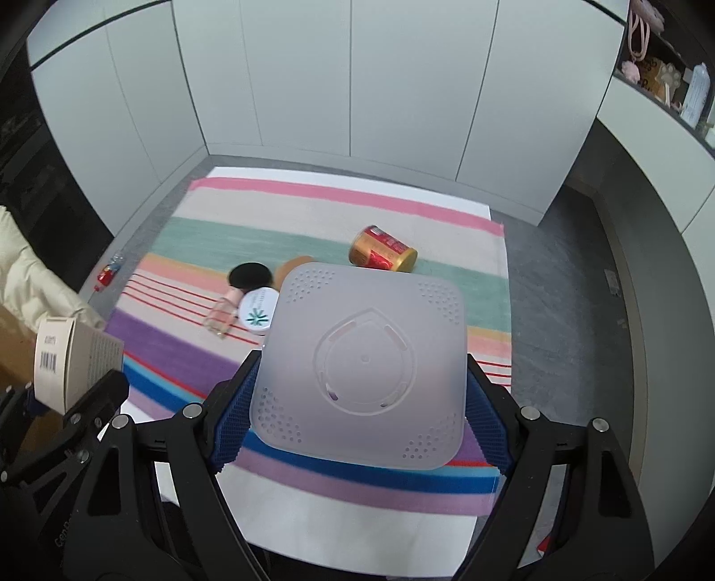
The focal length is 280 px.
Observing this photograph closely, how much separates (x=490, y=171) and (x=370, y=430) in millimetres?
1138

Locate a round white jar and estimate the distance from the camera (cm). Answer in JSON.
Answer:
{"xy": [258, 312], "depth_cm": 30.0}

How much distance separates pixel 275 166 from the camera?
1.233 metres

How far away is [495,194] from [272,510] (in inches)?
48.69

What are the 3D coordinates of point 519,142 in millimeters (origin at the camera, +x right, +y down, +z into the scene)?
(600, -517, 803)

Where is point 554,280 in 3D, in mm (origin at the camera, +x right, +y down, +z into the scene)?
(793, -2, 907)

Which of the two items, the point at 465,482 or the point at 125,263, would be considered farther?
the point at 125,263

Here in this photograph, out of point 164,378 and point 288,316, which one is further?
point 164,378

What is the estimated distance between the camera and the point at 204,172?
1244mm

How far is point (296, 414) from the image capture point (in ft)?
0.293

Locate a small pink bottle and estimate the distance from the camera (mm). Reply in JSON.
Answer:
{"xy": [224, 313], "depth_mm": 309}

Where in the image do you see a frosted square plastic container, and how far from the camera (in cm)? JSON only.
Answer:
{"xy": [364, 362], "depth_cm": 9.7}

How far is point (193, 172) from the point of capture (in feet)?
4.102

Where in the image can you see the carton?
(67,362)

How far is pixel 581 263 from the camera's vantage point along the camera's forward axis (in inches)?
37.94

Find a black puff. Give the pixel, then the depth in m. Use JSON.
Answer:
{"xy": [250, 274], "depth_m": 0.329}

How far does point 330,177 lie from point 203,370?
36.6 cm

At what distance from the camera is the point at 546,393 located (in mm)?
676

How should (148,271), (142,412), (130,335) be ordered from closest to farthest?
(142,412) → (130,335) → (148,271)

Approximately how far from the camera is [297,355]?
99 millimetres

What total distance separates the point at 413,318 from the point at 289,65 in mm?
1167

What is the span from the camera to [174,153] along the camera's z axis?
1091 millimetres
